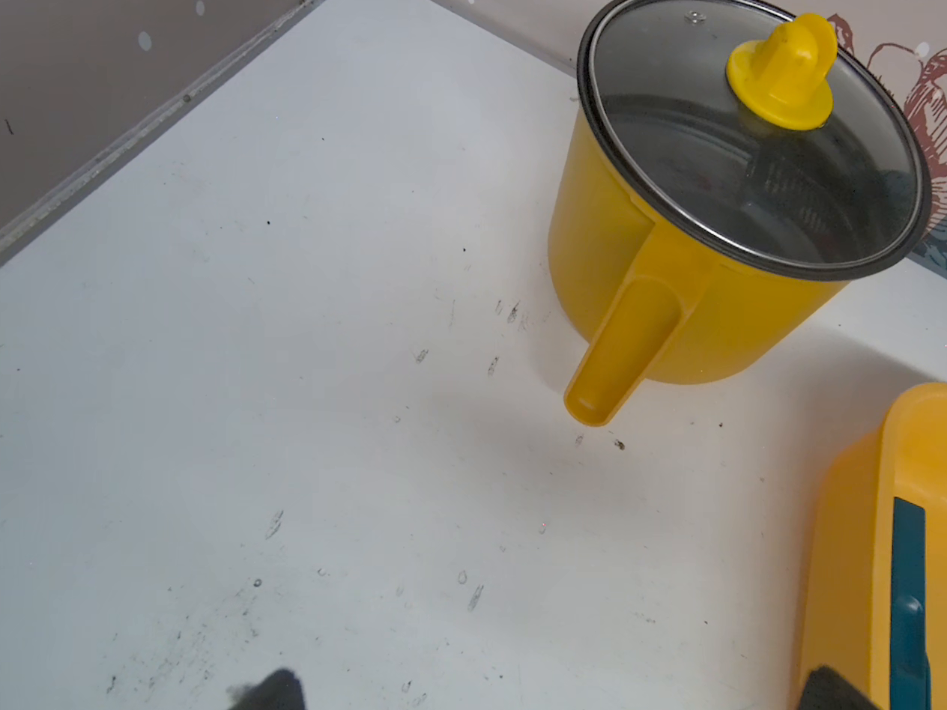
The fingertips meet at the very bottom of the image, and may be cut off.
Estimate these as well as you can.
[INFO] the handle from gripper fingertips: 147 mm.
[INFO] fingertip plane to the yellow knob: 175 mm.
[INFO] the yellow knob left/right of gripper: Right.
